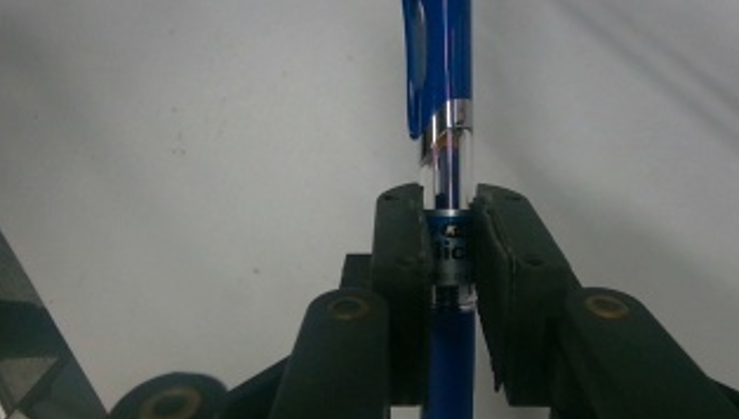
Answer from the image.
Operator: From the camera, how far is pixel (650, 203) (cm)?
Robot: Approximately 12.2 centimeters
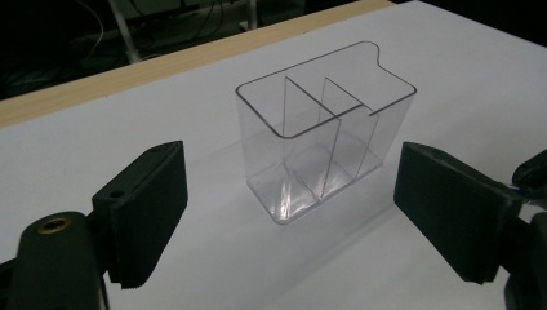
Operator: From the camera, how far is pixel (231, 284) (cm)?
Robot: Approximately 20.1 centimeters
